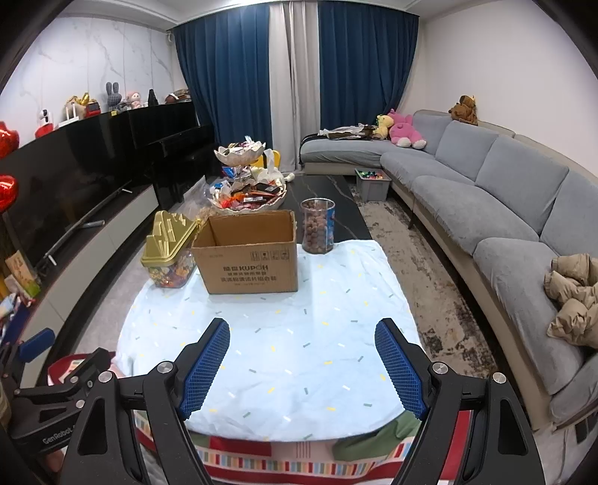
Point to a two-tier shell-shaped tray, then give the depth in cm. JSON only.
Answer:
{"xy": [248, 196], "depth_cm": 75.3}

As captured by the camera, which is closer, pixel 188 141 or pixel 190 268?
pixel 190 268

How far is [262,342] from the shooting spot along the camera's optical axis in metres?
0.450

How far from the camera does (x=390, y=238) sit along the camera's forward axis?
145.1 cm

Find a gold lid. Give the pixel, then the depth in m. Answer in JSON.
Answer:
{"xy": [170, 250], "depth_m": 0.542}

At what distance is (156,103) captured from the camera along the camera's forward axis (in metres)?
1.571

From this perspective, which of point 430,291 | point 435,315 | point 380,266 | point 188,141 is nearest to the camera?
point 380,266

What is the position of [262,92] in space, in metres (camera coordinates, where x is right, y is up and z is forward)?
(-0.463, 1.926, 2.167)

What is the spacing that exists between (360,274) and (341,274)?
5.3 cm

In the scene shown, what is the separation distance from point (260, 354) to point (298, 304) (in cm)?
15.3

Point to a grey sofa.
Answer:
[504,194]

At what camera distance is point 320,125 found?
2.503m

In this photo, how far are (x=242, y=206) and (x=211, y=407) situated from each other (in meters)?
0.615

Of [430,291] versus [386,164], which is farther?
[386,164]

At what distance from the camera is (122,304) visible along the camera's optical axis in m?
1.053

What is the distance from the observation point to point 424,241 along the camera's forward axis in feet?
4.634

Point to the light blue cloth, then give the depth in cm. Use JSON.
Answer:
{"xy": [269, 354], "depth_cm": 42.8}

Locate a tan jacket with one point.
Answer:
[573,295]

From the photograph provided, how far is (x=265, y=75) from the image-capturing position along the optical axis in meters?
2.043

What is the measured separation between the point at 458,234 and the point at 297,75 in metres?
2.497

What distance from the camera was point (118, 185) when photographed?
1429mm

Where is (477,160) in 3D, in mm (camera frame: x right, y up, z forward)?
(1350, 739, 1278)
